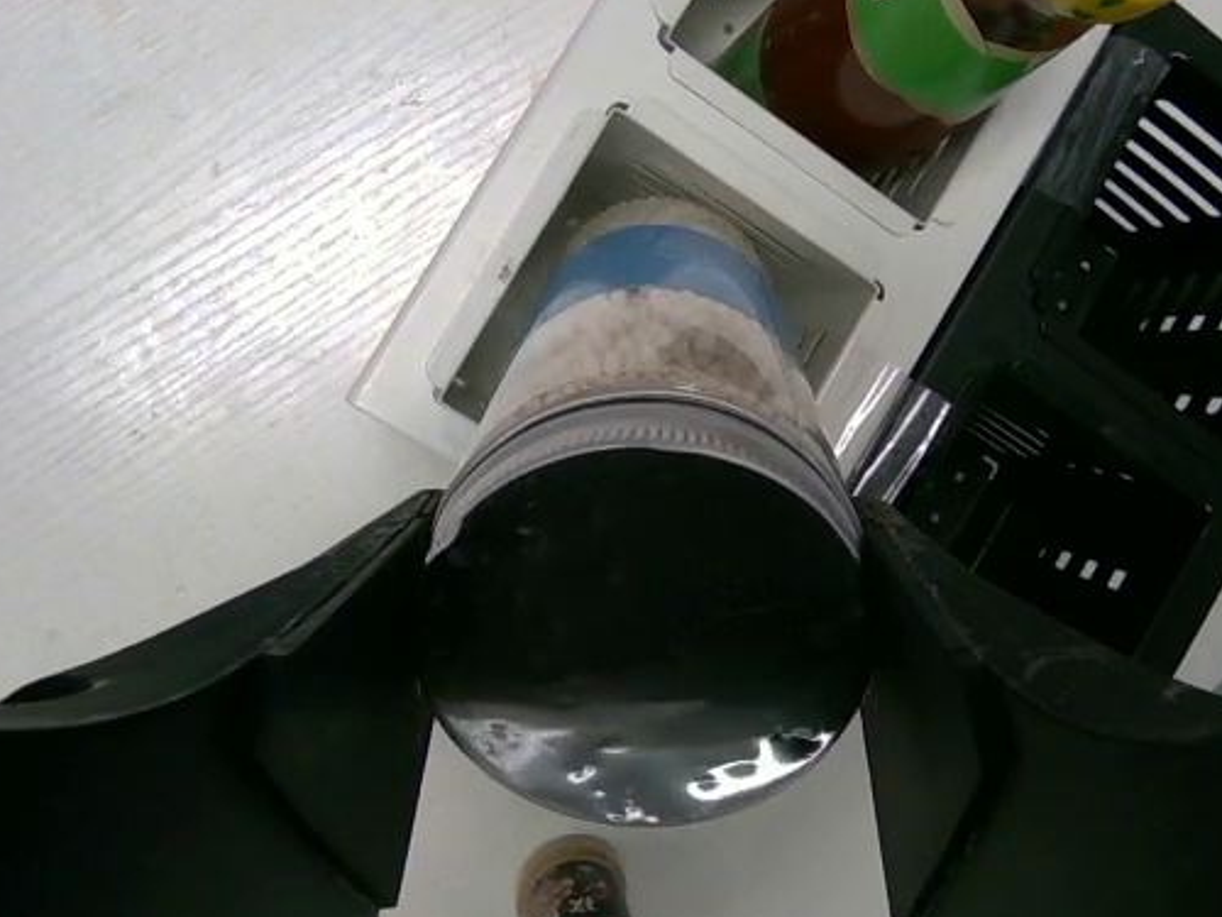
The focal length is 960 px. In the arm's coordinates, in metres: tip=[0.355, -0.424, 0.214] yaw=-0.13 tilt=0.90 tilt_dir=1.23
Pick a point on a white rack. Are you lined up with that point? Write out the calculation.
White rack: at (631, 113)
Where the gripper would land if lowered straight down: (651, 518)
Offset right in the picture ≈ 0.009 m, ignoring height (the point only appears left of the landing spot because of the viewpoint)
Offset up in the picture ≈ 0.081 m
Picture right, in the arm's axes = (cos(yaw), sin(yaw)) = (cos(-0.13), sin(-0.13)) = (0.992, -0.130)
Picture up, in the arm's axes = (-sin(yaw), cos(yaw)) = (0.130, 0.992)
Move = offset right · picture right + offset up · picture up = 0.009 · (0.992, -0.130) + 0.081 · (0.130, 0.992) = (0.019, 0.079) m
New position = tip + move = (0.355, -0.424) + (0.019, 0.079) = (0.374, -0.345) m
Distance to move = √(0.019² + 0.079²) = 0.081 m
Lined up (within 0.02 m)? 0.081 ≥ 0.02, so no
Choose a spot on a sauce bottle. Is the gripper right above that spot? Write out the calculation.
Sauce bottle: at (903, 35)
Where the gripper would land if lowered straight down: (651, 518)
Offset right in the picture ≈ 0.053 m
Offset up in the picture ≈ 0.088 m
Picture right, in the arm's axes = (cos(yaw), sin(yaw)) = (cos(-0.13), sin(-0.13)) = (0.992, -0.130)
Picture up, in the arm's axes = (-sin(yaw), cos(yaw)) = (0.130, 0.992)
Move = offset right · picture right + offset up · picture up = 0.053 · (0.992, -0.130) + 0.088 · (0.130, 0.992) = (0.064, 0.080) m
New position = tip + move = (0.355, -0.424) + (0.064, 0.080) = (0.419, -0.344) m
Distance to move = √(0.064² + 0.080²) = 0.102 m
Lined up (within 0.02 m)? 0.102 ≥ 0.02, so no
